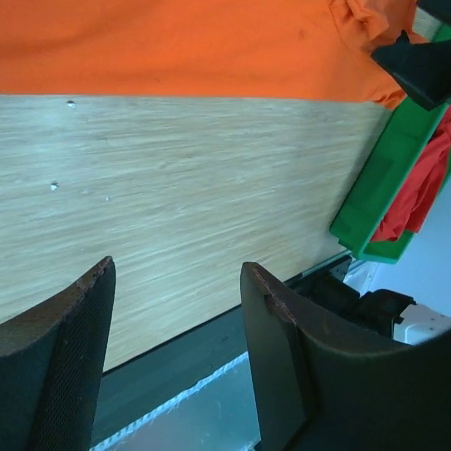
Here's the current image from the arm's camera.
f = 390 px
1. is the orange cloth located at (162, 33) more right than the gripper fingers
no
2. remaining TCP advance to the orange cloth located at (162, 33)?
roughly 168 millimeters
